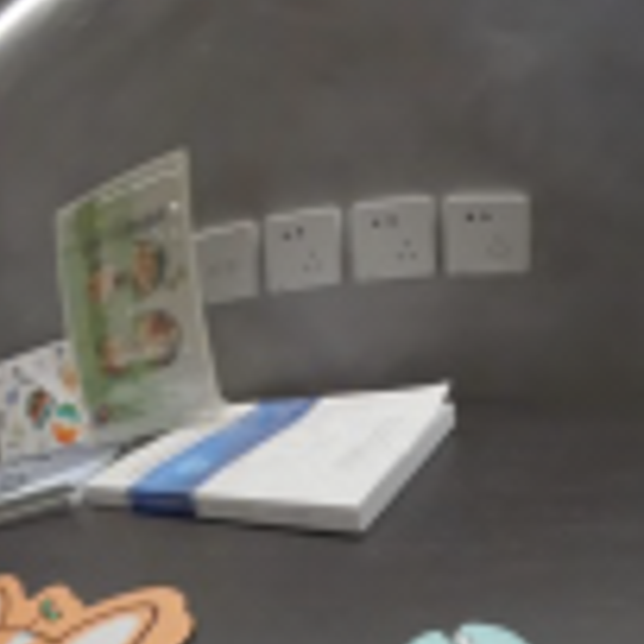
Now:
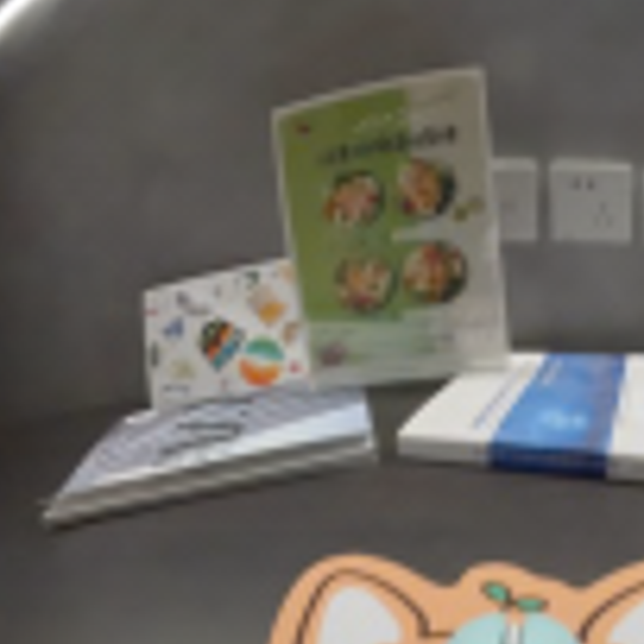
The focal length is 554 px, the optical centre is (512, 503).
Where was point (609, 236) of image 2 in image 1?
[319, 280]
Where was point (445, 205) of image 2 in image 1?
[160, 279]
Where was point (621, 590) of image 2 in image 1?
[107, 612]
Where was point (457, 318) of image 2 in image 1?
[177, 379]
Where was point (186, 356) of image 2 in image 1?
[19, 419]
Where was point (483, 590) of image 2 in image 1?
[40, 603]
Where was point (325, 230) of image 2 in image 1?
[87, 310]
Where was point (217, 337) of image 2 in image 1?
[38, 403]
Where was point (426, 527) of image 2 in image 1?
[57, 558]
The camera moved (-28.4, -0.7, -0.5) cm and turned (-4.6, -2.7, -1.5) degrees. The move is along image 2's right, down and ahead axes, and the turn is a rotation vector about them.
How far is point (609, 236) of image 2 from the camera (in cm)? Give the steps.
Same point in image 1: (319, 280)
Lens distortion: too large to triangulate
Depth by eye ≈ 54.2 cm
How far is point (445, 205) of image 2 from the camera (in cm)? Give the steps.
Same point in image 1: (160, 279)
Lens distortion: too large to triangulate
Depth by eye ≈ 46.3 cm
